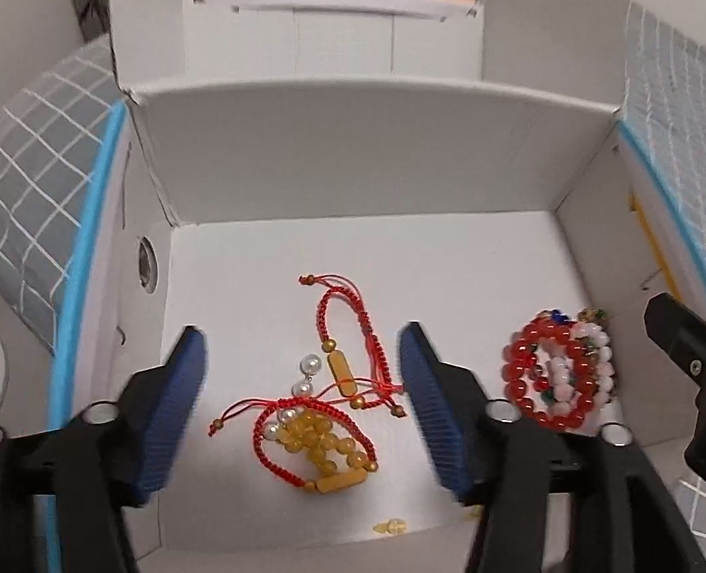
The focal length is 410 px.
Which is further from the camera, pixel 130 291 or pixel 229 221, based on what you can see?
pixel 229 221

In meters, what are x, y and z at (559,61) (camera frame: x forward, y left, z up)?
(0.295, -0.194, 0.193)

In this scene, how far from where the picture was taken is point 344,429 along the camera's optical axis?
23.2 cm

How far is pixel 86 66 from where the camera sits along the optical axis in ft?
1.130

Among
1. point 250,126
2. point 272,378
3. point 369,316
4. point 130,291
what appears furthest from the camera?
point 369,316

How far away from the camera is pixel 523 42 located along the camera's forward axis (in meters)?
0.339

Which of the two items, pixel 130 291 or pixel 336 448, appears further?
pixel 336 448

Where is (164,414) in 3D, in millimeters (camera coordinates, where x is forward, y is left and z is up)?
(81, 41, -30)

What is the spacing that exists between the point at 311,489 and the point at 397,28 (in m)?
0.437

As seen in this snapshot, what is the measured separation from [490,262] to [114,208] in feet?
0.844

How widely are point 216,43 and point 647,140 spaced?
1.979 feet

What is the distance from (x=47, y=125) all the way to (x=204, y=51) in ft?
0.597

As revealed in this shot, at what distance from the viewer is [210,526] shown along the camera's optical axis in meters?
0.195

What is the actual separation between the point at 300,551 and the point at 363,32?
0.460 meters

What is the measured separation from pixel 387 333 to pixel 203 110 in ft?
0.576

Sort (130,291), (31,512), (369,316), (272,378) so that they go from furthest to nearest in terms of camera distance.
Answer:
1. (369,316)
2. (272,378)
3. (130,291)
4. (31,512)

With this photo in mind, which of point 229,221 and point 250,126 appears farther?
point 229,221

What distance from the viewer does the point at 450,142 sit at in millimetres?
249

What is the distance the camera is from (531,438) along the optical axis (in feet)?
0.247

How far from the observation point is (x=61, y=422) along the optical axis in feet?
0.343

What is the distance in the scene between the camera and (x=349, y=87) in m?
0.200

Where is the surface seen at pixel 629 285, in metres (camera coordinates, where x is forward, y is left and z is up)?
(0.257, -0.208, -0.006)

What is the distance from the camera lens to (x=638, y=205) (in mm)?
237
